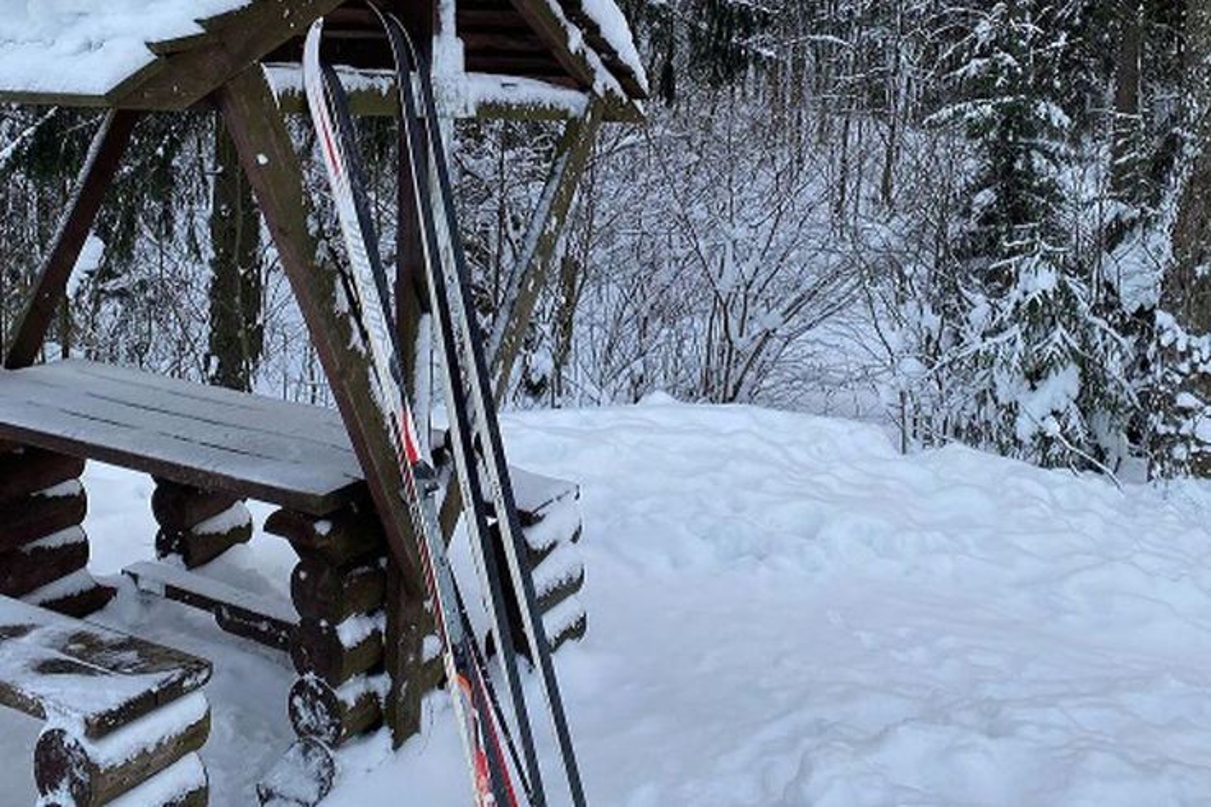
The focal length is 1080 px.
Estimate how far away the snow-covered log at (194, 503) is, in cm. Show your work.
Edge pixels: (154, 480), (237, 499)
Physical span ≈ 33.6 cm
Span in pixels = sqrt((237 - 154)^2 + (499 - 480)^2) = 85 px
Distance from the camera = focal length * physical span / span in pixels = 1080 * 33.6 / 85 = 426.9 cm
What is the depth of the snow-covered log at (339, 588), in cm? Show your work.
Edge pixels: (290, 588), (386, 588)
Physical span ≈ 26.2 cm
Span in pixels = 386 - 290 = 96 px
Distance from the camera = focal length * physical span / span in pixels = 1080 * 26.2 / 96 = 294.8 cm
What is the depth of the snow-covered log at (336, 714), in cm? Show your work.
Edge pixels: (287, 709), (385, 709)
Physical span ≈ 26.7 cm
Span in pixels = 385 - 287 = 98 px
Distance from the camera = focal length * physical span / span in pixels = 1080 * 26.7 / 98 = 294.2 cm
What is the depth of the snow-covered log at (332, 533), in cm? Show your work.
Edge pixels: (264, 530), (383, 530)
Physical span ≈ 31.9 cm
Span in pixels = 383 - 264 = 119 px
Distance from the camera = focal length * physical span / span in pixels = 1080 * 31.9 / 119 = 289.5 cm
